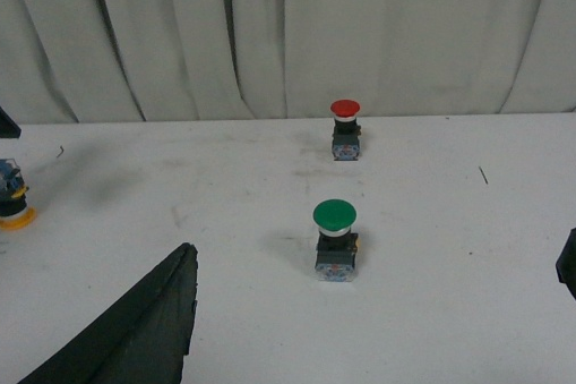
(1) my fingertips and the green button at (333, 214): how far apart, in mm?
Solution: Roughly 297 mm.
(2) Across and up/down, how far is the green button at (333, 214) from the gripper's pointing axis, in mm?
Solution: 4 mm to the left / 182 mm down.
